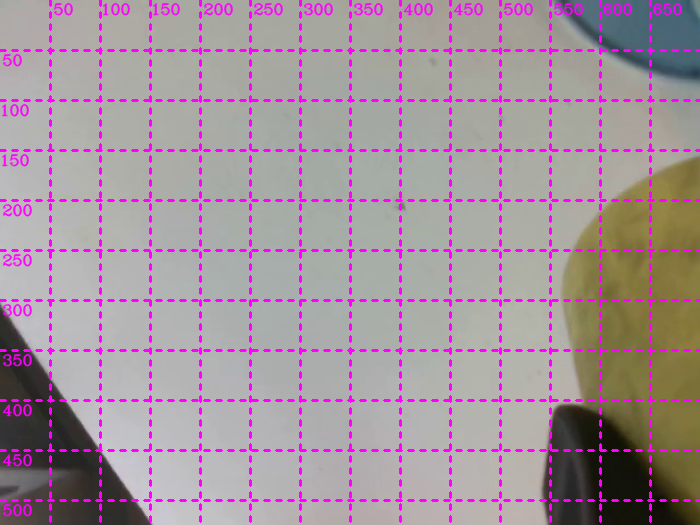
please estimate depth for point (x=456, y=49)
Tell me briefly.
About 334 mm from the camera.

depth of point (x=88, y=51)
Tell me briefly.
Close to 351 mm.

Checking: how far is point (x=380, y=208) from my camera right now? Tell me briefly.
Looks like 336 mm.

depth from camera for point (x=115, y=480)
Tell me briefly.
Looks like 361 mm.

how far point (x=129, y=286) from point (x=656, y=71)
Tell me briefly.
Somewhere around 287 mm.

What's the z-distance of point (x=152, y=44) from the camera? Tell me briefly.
347 mm or so.

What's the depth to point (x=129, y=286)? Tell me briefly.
Close to 352 mm.

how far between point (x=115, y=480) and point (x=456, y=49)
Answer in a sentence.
I'd say 291 mm.

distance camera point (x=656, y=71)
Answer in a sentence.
I'd say 320 mm.

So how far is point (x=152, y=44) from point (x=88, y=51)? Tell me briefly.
Looks like 35 mm.

